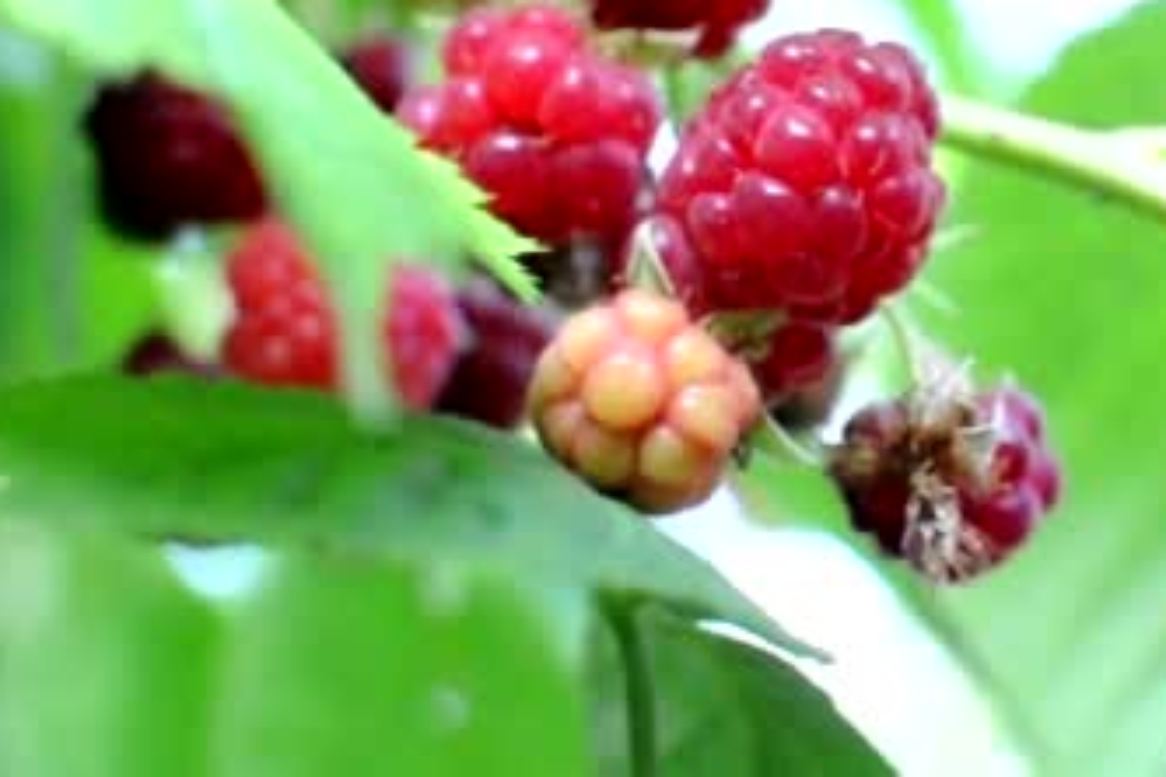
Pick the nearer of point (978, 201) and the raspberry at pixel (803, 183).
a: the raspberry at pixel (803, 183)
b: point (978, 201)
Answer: a
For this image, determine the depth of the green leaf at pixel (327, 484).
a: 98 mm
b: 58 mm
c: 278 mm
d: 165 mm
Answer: c
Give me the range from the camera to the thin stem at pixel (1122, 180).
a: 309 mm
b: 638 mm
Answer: a
